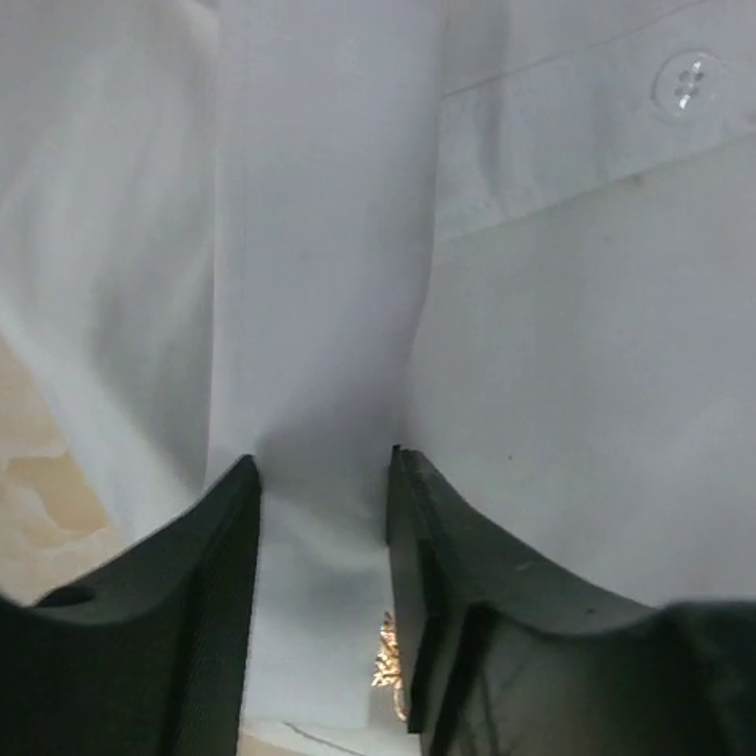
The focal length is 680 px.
how much further forward from the fingertips to the cloth located at (685, 377)
(Unit: centimetres) Leave out the unit.
1.6
sideways move needed to align with the cloth located at (685, 377) (centimetres)? Leave out the unit. Count right as positive.
7.9
